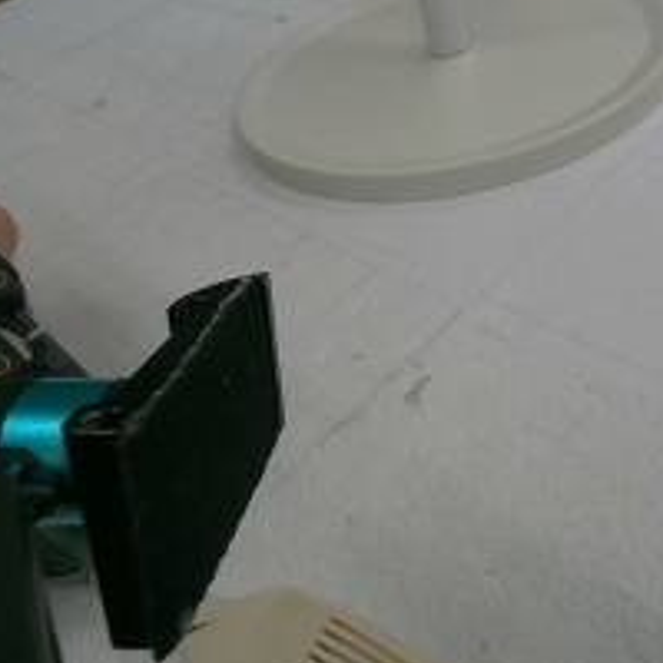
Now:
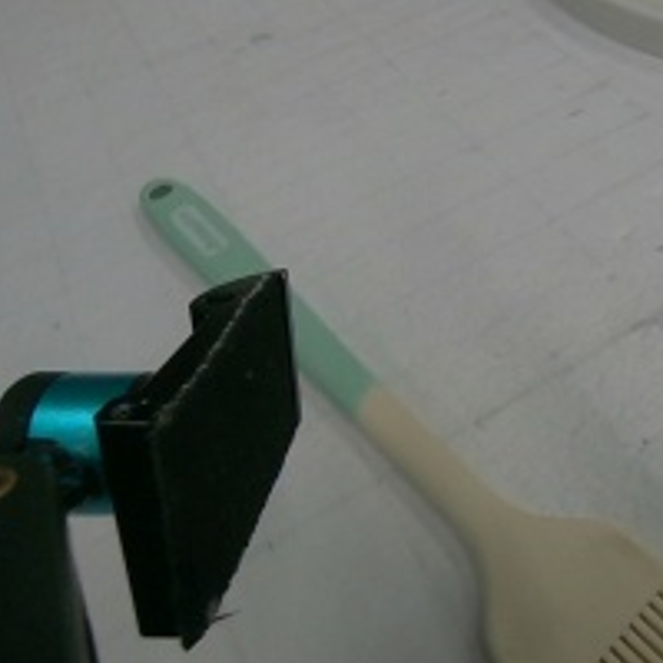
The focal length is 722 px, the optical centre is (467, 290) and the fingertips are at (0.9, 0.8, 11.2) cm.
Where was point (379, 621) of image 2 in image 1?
out of view
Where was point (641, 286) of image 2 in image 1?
[341, 392]
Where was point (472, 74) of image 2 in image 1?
[198, 252]
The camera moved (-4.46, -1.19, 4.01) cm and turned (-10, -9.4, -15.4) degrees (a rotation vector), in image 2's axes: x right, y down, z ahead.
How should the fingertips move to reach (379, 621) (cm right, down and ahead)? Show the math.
Same point in image 1: out of view, so can't triangulate
Depth ~ 12.7 cm
Right of the camera = (x - centre x) * depth / focal length = (379 - 467) * 12.7 / 722 = -1.5 cm
Down from the camera = (y - centre y) * depth / focal length = (621 - 290) * 12.7 / 722 = 5.8 cm
From the fingertips = (right, down, depth) - fingertips = (-1.5, 5.8, 12.7) - (0.9, 0.8, 11.2) = (-2.4, 5.0, 1.5) cm
Between the fingers? no
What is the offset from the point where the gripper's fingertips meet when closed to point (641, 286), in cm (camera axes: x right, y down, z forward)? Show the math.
Same point in image 1: (341, 392)
Lens distortion: small
Without the rotation = (341, 392) rotated by (10, 9.4, 15.4) degrees = (455, 245)
Shift in x = 455 - 641 = -186 px
Pixels from centre = 455 - 467 = -12 px
Depth = (focal length * move right - pixels from centre * move ahead) / shift = (722 * (-4.46) - (-12) * 4.01) / (-186) = (-3220.12 - (-48.12)) / (-186) = -3172 / (-186) = 17.1 cm
Right of the camera = (x - centre x) * depth / focal length = (641 - 467) * 17.1 / 722 = 4.1 cm
Down from the camera = (y - centre y) * depth / focal length = (286 - 290) * 17.1 / 722 = -0.1 cm
From the fingertips = (right, down, depth) - fingertips = (4.1, -0.1, 17.1) - (0.9, 0.8, 11.2) = (3.2, -0.9, 5.9) cm
Between the fingers? no
